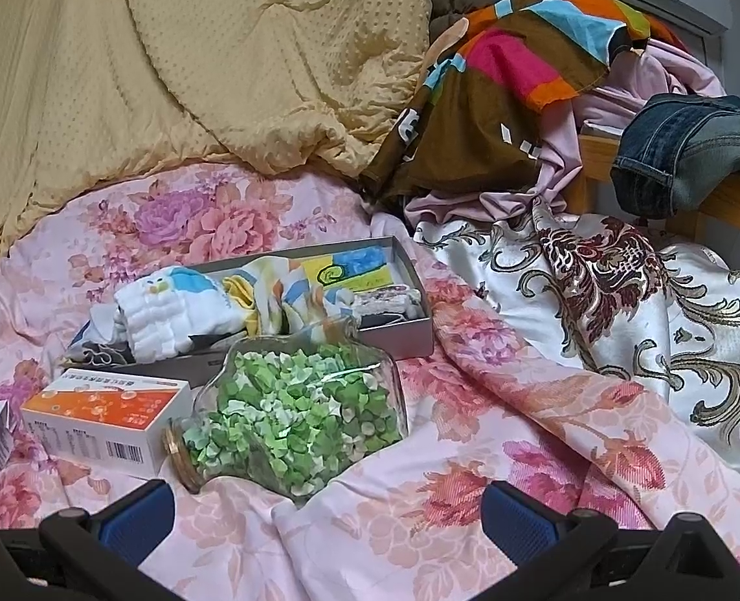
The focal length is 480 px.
distance the spot at pixel (300, 286) and the spot at pixel (48, 341)
Report lengths in mm.
Answer: 303 millimetres
Need to know the nearer one: the spot at pixel (439, 434) or the spot at pixel (153, 376).
Answer: The spot at pixel (439, 434)
how far apart the spot at pixel (364, 356) and the spot at pixel (542, 105)
Report lengths in mm.
Answer: 434 millimetres
